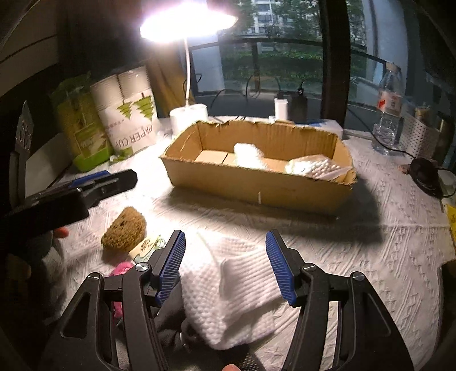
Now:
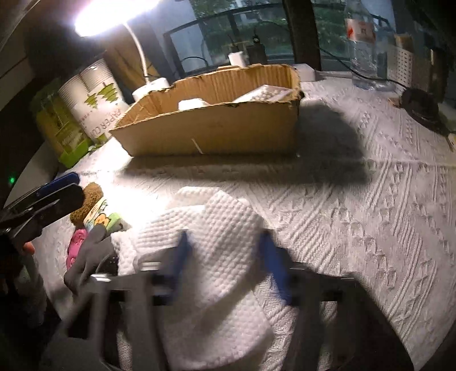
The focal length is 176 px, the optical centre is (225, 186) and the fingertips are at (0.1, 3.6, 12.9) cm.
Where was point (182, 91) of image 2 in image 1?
[234, 131]
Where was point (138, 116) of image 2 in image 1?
[185, 145]
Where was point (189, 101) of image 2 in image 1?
[244, 145]
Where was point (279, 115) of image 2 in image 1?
[340, 193]
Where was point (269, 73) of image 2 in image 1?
[319, 138]
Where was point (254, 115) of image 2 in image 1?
[323, 189]
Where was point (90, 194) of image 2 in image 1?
[135, 223]
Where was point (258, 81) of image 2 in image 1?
[307, 143]
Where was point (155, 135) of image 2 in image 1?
[213, 177]
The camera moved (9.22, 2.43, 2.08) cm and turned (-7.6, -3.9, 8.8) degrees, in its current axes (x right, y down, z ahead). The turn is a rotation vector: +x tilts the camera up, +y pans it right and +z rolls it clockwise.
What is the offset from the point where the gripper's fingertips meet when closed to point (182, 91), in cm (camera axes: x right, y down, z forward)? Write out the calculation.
Same point in image 1: (234, 131)
Lens distortion: too large to triangulate
Depth by eye ≈ 26.9 cm
Right of the camera ≈ -7.4 cm
Down from the camera ≈ -16.6 cm
From the fingertips = (right, down, depth) - fingertips = (-7.4, -16.6, 26.9) - (0.1, 3.6, 12.9) = (-7.5, -20.2, 14.0) cm
Would the fingertips close on that exact spot? no
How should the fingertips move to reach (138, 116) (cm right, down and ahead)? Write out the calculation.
Same point in image 1: (185, 145)
Lens distortion: too large to triangulate
Depth by eye ≈ 27.2 cm
Right of the camera ≈ -15.6 cm
Down from the camera ≈ -12.8 cm
From the fingertips = (right, down, depth) - fingertips = (-15.6, -12.8, 27.2) - (0.1, 3.6, 12.9) = (-15.7, -16.4, 14.3) cm
Would the fingertips close on that exact spot? no
